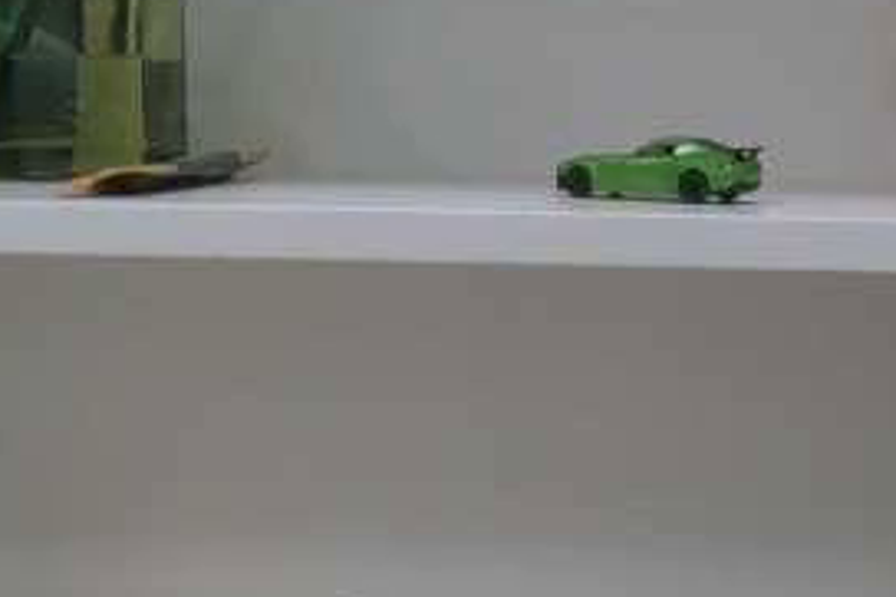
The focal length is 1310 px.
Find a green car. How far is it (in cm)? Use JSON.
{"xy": [676, 166], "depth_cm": 49.6}
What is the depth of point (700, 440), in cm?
70.5
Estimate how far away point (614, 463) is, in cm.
70.8
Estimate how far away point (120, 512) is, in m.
0.716
